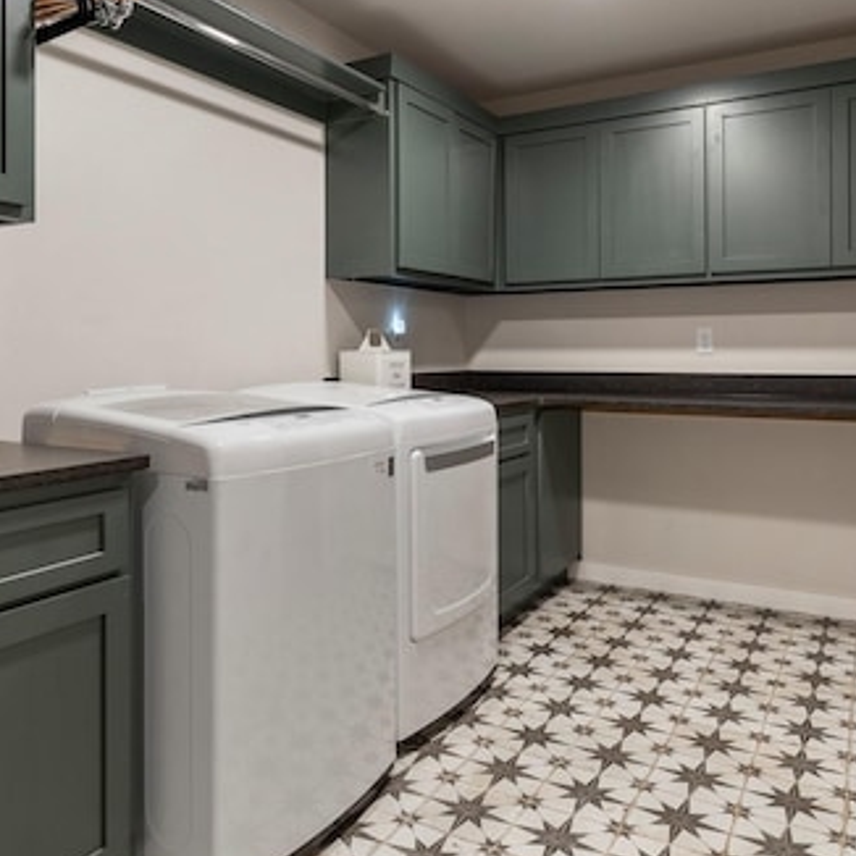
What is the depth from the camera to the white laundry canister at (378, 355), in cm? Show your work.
Edge pixels: (336, 358), (411, 358)
Physical size across the view ~ 29.0 cm
Apparent size = 411 - 336 = 75 px
Focal length ~ 810 px
Depth = focal length * physical size / apparent size = 810 * 29.0 / 75 = 313.2 cm
